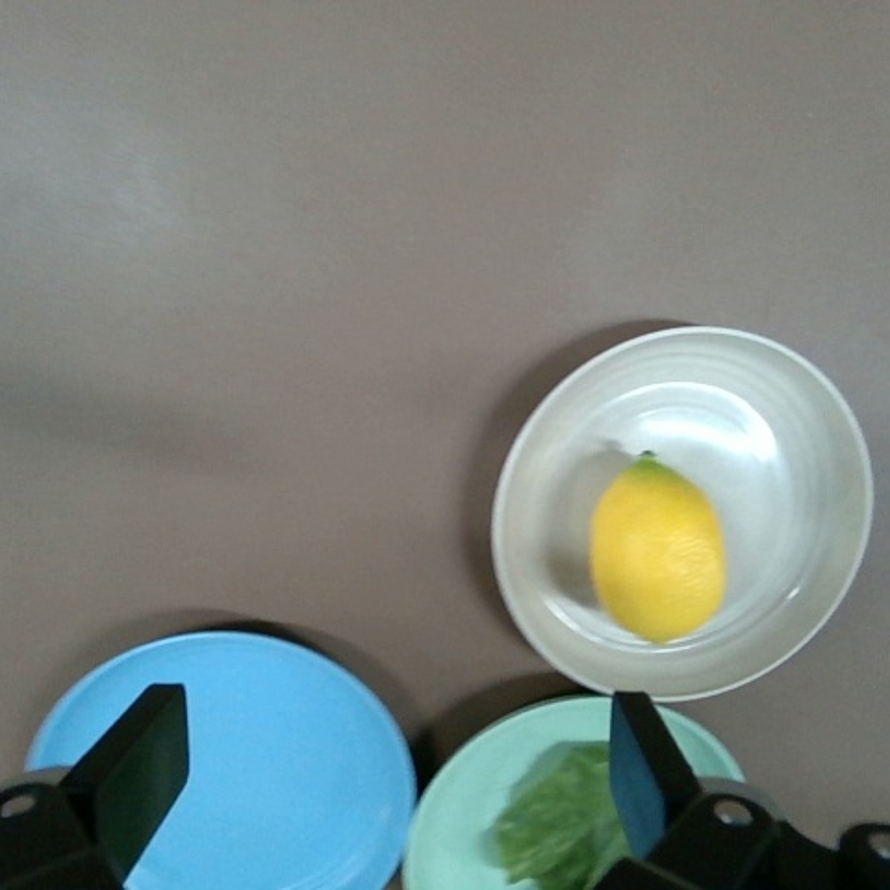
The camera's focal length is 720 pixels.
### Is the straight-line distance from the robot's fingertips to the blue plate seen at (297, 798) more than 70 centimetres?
no

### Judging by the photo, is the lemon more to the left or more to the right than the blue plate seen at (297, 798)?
right

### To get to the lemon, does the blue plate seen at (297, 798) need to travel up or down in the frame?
up

